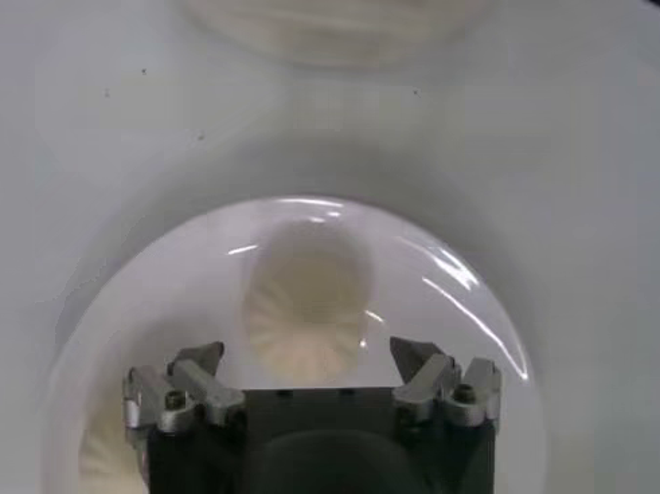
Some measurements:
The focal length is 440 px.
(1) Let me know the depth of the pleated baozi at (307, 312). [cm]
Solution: approximately 25.8 cm
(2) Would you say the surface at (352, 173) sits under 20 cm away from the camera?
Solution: no
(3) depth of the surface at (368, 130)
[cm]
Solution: approximately 31.4 cm
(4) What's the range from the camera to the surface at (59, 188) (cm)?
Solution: approximately 28.3 cm
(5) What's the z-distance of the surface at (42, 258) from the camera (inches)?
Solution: approximately 11.0 in
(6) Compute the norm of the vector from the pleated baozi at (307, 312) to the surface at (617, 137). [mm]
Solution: approximately 264 mm
